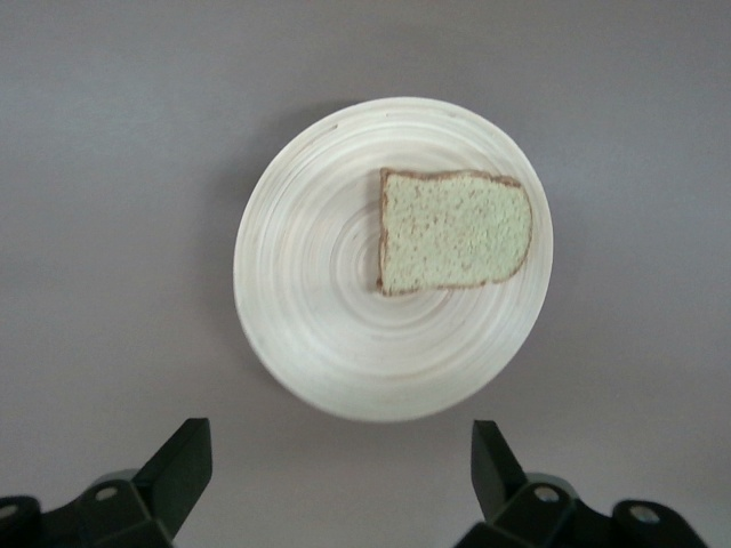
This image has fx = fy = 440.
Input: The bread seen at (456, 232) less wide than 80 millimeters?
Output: no
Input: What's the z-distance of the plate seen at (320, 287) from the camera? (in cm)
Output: 41.5 centimeters
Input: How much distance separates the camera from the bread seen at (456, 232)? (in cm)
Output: 40.9 centimeters
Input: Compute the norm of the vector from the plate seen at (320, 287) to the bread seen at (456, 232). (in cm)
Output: 13.6 centimeters
